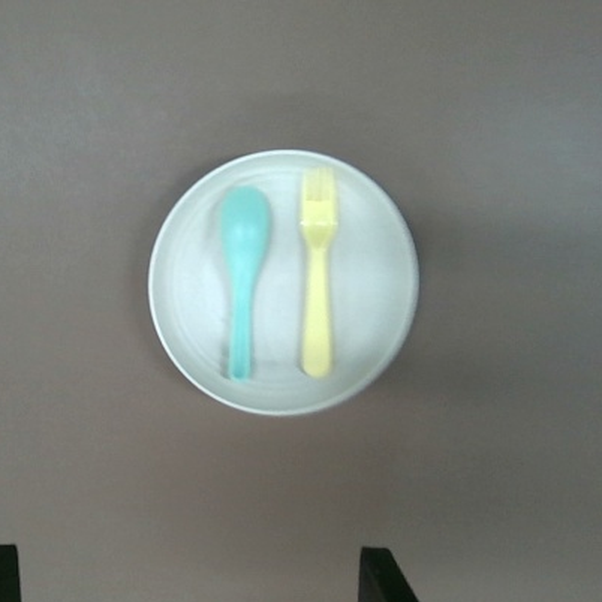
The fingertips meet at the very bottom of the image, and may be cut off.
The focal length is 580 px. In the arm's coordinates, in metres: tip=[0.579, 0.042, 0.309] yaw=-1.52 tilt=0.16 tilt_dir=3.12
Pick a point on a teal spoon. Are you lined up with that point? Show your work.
Teal spoon: at (246, 216)
Spot straight below the gripper: (217, 351)
Error right in the image: about 0.023 m
Error up in the image: about 0.103 m
Image right, in the arm's axes = (cos(yaw), sin(yaw)) = (cos(-1.52), sin(-1.52)) = (0.051, -0.999)
Image up, in the arm's axes = (-sin(yaw), cos(yaw)) = (0.999, 0.051)
Move = error right * image right + error up * image up = 0.023 * (0.051, -0.999) + 0.103 * (0.999, 0.051) = (0.104, -0.018) m
Target = tip + move = (0.579, 0.042) + (0.104, -0.018) = (0.683, 0.024) m
Length of the move = sqrt(0.104^2 + (-0.018)^2) = 0.106 m
Lined up (within 0.02 m)? 0.106 >= 0.02, so no
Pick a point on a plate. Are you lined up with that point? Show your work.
Plate: at (373, 261)
Spot straight below the gripper: (217, 351)
Error right in the image: about 0.120 m
Error up in the image: about 0.068 m
Image right, in the arm's axes = (cos(yaw), sin(yaw)) = (cos(-1.52), sin(-1.52)) = (0.051, -0.999)
Image up, in the arm's axes = (-sin(yaw), cos(yaw)) = (0.999, 0.051)
Move = error right * image right + error up * image up = 0.120 * (0.051, -0.999) + 0.068 * (0.999, 0.051) = (0.074, -0.116) m
Target = tip + move = (0.579, 0.042) + (0.074, -0.116) = (0.653, -0.074) m
Length of the move = sqrt(0.074^2 + (-0.116)^2) = 0.138 m
Lined up (within 0.02 m)? 0.138 >= 0.02, so no
